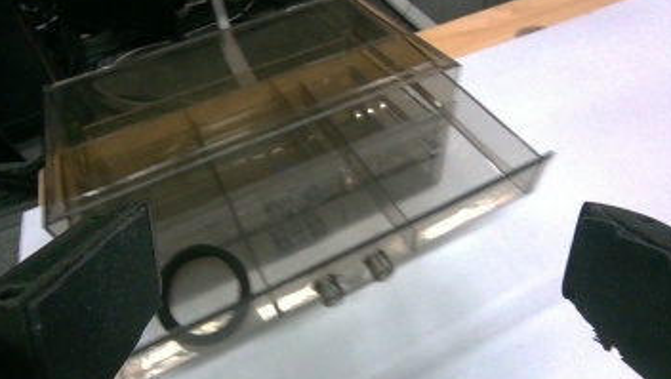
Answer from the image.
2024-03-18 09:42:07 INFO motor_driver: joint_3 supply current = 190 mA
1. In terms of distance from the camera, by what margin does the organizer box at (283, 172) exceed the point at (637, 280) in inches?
6.5
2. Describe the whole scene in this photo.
A smoky transparent plastic organizer with divided compartments sits on a white surface, with a black ring near its front left corner. Two dark gripper fingers reach in from the left and right edges. Behind the organizer are a strip of wood and a dark, cluttered area with cables.
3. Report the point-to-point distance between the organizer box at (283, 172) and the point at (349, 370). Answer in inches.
4.7
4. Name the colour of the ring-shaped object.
The ring-shaped object is black.
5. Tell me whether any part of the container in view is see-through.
Yes, it is see-through.
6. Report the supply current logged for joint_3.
190 mA
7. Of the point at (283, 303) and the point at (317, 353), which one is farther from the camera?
point at (317, 353)
